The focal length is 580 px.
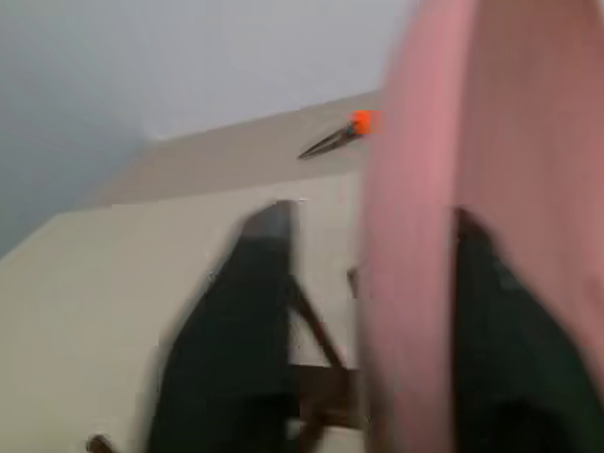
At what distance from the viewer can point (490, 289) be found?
7.0 cm

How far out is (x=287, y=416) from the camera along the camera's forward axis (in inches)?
2.50

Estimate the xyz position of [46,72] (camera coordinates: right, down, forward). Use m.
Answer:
(-0.412, -0.248, 0.908)

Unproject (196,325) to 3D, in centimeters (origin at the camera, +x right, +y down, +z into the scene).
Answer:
(-1.3, 1.2, 7.0)

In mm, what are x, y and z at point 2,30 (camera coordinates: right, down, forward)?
(-478, -312, 888)

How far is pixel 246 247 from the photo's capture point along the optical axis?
77 millimetres

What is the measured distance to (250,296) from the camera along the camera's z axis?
0.069 m

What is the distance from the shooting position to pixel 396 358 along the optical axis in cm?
7.0

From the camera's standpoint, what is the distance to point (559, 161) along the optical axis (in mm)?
176

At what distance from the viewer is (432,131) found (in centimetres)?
7.4

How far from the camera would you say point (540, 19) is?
6.13 inches

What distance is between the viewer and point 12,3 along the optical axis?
849mm
